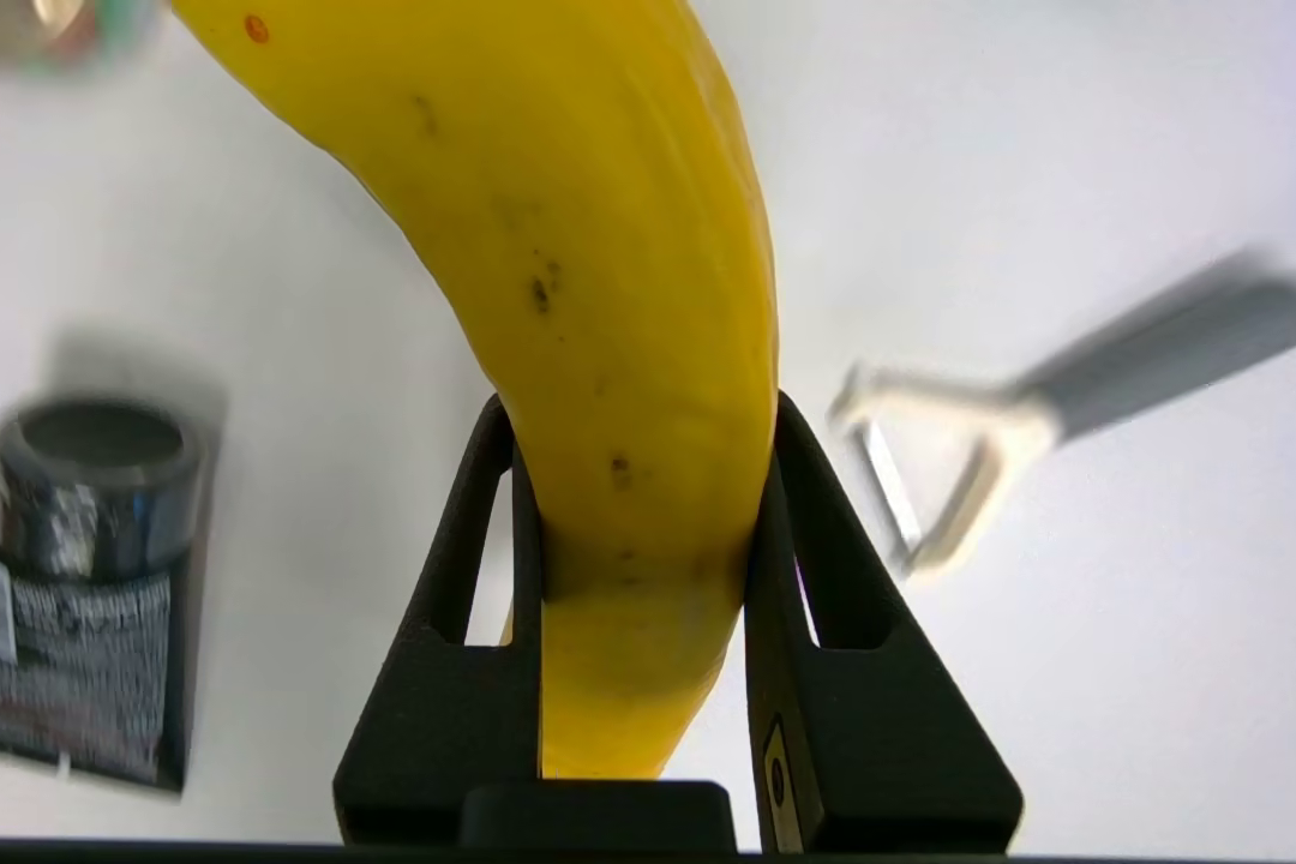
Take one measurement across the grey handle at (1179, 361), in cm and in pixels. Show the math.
Physical size: about 2.5 cm
Endpoints: (1159, 317), (1192, 390)
Size in pixels = sqrt((1192 - 1159)^2 + (390 - 317)^2) = 80 px
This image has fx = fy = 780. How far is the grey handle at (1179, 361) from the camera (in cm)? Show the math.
Depth = focal length * physical size / size in pixels = 780 * 2.5 / 80 = 24.4 cm
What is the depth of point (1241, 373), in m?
0.259
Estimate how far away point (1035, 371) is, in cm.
24.9
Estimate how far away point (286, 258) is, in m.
0.223
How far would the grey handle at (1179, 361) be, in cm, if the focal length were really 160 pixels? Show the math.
Depth = focal length * physical size / size in pixels = 160 * 2.5 / 80 = 5.0 cm
